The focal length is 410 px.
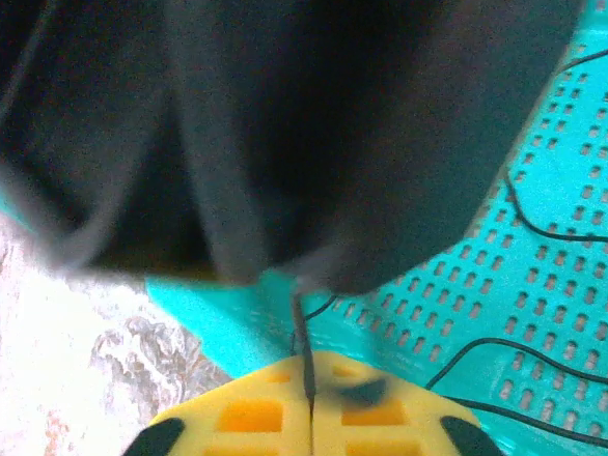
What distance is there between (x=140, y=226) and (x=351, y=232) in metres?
0.019

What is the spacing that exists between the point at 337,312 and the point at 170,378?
0.392 ft

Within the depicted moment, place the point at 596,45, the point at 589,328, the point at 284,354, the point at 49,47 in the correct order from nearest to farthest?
the point at 49,47 → the point at 284,354 → the point at 589,328 → the point at 596,45

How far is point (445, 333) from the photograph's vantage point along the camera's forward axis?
0.217 metres

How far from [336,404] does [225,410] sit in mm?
19

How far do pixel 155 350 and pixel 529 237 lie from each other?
0.821 feet

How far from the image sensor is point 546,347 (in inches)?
7.73

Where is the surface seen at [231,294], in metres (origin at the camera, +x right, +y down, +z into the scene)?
(-0.027, 0.025, 0.155)

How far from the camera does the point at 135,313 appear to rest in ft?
1.008

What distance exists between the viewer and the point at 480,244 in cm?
23.3

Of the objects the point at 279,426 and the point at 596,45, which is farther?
the point at 596,45

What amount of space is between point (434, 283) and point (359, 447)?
185 mm

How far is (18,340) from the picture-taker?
0.340m

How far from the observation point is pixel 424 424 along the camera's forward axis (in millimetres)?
62

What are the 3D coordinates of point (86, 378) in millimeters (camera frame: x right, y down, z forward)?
(-156, 108, 291)

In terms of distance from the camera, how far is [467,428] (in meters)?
0.060

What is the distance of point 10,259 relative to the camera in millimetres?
407

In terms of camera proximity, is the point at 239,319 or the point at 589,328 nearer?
the point at 239,319

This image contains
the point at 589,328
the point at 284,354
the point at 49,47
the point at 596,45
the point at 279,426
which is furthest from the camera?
the point at 596,45

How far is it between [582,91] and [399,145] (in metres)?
0.296

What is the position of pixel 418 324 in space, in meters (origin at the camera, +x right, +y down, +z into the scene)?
(0.063, 0.053, 0.222)

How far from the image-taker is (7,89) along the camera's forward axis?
3.4 centimetres

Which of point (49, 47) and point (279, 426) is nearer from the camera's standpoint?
point (49, 47)
